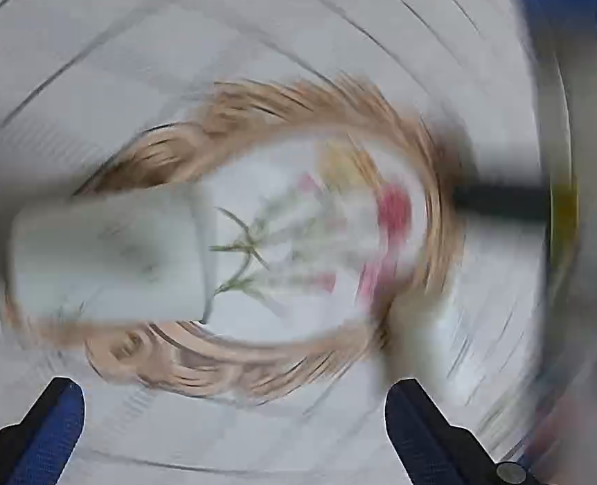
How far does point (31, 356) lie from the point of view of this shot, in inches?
8.2in.
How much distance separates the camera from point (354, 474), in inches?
14.9in.
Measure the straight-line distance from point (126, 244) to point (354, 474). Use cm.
33.5cm.
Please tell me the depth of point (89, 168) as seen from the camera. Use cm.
21.4cm.
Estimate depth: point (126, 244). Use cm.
17.4cm.
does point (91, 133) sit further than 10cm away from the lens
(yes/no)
Yes.
